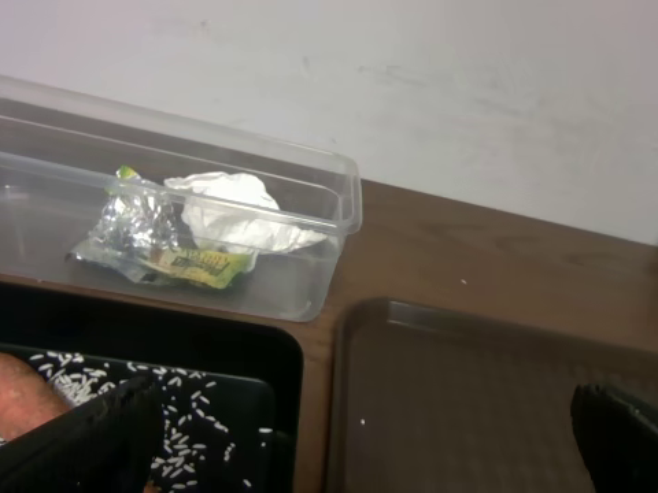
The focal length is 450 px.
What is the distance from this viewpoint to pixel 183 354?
0.289m

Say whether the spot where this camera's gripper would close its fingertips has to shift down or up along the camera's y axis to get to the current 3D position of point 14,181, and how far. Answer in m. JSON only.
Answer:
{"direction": "up", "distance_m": 0.074}

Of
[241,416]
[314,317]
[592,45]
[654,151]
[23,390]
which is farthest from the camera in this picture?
[654,151]

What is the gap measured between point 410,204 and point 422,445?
354mm

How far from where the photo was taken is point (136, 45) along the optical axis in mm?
551

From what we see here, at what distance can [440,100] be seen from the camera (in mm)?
570

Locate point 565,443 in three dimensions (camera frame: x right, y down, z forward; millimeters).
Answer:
(167, 139, 298)

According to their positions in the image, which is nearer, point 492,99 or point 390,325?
point 390,325

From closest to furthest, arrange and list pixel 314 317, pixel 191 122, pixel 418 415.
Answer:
pixel 418 415 → pixel 314 317 → pixel 191 122

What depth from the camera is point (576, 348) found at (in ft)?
1.266

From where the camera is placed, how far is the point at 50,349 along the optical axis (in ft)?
0.927

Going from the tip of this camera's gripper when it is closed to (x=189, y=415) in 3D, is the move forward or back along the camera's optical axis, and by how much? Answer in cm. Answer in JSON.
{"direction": "forward", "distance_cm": 16.8}

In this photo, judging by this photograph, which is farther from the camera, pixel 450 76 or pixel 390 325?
pixel 450 76

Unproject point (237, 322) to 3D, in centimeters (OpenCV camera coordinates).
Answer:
(-5.5, 4.7, 28.0)

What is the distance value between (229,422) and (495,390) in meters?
0.195

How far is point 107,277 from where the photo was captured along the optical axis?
338 mm

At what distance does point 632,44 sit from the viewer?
522 millimetres

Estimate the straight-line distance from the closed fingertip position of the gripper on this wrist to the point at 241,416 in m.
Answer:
0.195

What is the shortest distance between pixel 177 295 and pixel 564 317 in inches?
14.26

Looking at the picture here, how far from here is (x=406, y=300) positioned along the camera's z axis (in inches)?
15.23

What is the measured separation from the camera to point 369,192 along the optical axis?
0.583 m

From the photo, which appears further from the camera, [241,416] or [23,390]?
[241,416]

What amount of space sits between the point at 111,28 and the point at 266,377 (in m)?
0.474

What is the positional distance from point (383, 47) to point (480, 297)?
1.067ft

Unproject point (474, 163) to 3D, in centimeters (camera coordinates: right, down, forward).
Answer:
(20.7, -11.7, 61.3)

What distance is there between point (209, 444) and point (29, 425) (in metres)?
0.084

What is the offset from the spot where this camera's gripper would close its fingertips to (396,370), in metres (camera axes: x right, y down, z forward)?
(0.043, 0.058, 0.231)
